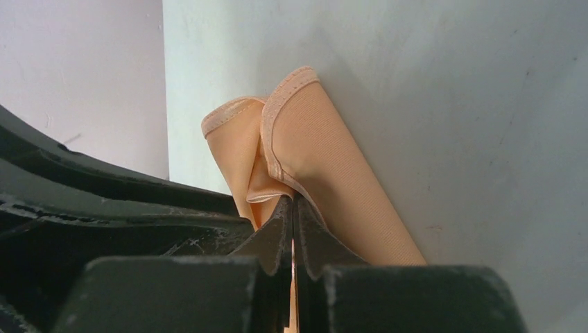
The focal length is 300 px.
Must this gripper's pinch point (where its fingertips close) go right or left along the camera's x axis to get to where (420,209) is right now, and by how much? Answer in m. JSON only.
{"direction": "right", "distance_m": 0.043}

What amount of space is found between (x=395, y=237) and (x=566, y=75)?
0.203 feet

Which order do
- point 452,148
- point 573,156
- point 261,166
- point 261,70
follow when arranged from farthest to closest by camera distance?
point 261,70 → point 261,166 → point 452,148 → point 573,156

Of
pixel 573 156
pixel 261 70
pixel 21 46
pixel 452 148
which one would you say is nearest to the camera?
pixel 573 156

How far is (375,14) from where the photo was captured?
0.099 metres

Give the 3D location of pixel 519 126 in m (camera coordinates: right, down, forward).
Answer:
(0.054, -0.010, 0.072)

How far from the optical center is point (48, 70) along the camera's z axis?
358mm

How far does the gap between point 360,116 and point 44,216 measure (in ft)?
0.341

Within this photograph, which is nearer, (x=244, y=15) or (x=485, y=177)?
(x=485, y=177)

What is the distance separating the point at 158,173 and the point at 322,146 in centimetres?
49.8

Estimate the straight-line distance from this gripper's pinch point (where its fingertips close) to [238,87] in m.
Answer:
0.092

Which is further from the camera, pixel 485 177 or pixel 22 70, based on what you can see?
pixel 22 70

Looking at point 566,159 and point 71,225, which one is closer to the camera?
point 566,159

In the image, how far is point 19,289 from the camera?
87mm

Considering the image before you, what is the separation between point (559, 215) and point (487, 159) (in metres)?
0.019

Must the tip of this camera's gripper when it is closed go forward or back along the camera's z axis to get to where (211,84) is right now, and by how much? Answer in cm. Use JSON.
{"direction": "forward", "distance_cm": 8.9}

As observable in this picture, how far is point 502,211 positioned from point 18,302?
138 mm

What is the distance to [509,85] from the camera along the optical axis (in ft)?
0.234

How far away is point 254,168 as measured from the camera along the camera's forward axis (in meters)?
0.136

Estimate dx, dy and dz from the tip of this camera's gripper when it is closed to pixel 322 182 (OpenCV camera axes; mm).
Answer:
(11, -11, -39)

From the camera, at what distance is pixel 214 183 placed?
27.5 centimetres

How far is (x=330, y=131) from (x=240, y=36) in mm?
107

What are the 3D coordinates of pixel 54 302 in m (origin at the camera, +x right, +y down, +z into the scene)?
(-0.079, 0.044, 0.097)

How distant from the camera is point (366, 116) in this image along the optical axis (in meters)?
0.111

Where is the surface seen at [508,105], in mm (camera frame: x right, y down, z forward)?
(52, -15, 72)

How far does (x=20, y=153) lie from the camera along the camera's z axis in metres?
0.100

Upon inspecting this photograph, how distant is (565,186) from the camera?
6.6 centimetres
